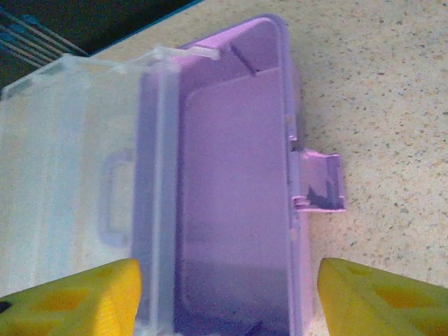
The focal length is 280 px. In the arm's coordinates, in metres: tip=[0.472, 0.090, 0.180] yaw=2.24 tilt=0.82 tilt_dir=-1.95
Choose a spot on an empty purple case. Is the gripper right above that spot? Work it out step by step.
Empty purple case: pixel (238, 196)
Where the gripper would land: (301, 253)
Offset right in the picture ≈ -0.076 m
Offset up in the picture ≈ 0.050 m
Picture right, in the arm's axes = (cos(yaw), sin(yaw)) = (cos(2.24), sin(2.24)) = (-0.620, 0.784)
Picture up, in the arm's axes = (-sin(yaw), cos(yaw)) = (-0.784, -0.620)
Move = offset right * picture right + offset up * picture up = -0.076 * (-0.620, 0.784) + 0.050 * (-0.784, -0.620) = (0.008, -0.091) m
Goal = tip + move = (0.472, 0.090) + (0.008, -0.091) = (0.480, -0.001) m
Length of the move = sqrt(0.008^2 + (-0.091)^2) = 0.091 m
Lined up (within 0.02 m)? 0.091 >= 0.02, so no
